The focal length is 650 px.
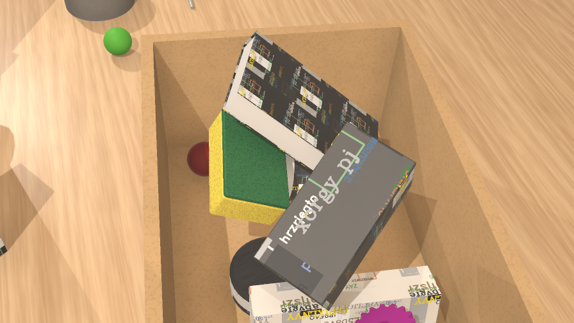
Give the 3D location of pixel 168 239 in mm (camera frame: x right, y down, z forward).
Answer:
(-120, 79, 655)

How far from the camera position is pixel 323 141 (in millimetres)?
626

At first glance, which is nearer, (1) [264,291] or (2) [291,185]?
(1) [264,291]

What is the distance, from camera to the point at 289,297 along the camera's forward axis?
580 mm

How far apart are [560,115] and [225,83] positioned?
1.547ft

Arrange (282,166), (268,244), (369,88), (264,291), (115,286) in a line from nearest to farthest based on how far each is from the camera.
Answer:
(268,244), (264,291), (282,166), (115,286), (369,88)

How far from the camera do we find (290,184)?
2.205ft

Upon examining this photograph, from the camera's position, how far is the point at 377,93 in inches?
31.48

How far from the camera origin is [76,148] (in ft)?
2.660

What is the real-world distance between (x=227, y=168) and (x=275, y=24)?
1.501 feet

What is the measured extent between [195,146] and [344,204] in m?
0.296

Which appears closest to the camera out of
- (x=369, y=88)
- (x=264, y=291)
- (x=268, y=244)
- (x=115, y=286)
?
(x=268, y=244)

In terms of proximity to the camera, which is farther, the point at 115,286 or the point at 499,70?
the point at 499,70

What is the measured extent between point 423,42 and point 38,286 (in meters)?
0.641

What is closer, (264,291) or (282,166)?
(264,291)

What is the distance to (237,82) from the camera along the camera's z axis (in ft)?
2.024

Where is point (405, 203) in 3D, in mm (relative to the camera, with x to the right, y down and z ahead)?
(140, 50, 767)

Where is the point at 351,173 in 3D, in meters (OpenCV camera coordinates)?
(0.052, 0.010, 0.524)

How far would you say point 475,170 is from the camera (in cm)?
58.8

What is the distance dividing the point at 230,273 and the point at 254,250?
0.114 ft

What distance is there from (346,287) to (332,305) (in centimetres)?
2.6

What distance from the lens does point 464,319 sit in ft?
2.034

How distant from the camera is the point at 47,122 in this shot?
2.752 ft
